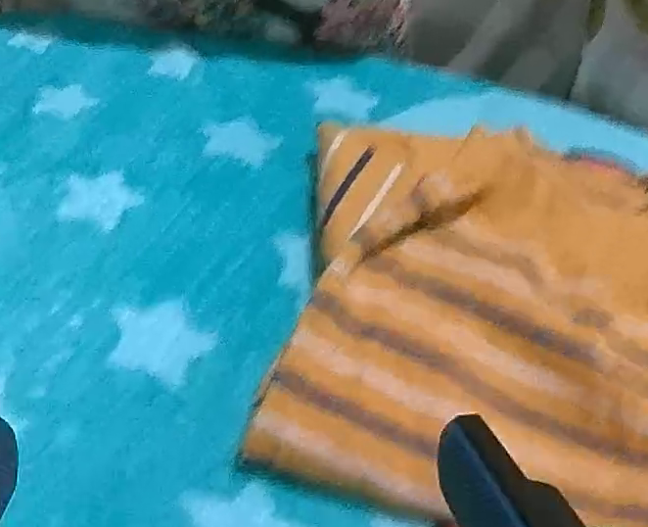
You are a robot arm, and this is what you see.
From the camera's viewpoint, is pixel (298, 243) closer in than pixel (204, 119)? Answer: Yes
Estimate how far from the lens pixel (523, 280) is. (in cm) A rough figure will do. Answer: 32 cm
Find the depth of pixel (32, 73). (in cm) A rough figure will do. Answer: 46 cm
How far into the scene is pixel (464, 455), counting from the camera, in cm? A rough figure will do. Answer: 11 cm
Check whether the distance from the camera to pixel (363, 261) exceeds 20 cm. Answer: Yes
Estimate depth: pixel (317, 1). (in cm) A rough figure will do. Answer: 46 cm
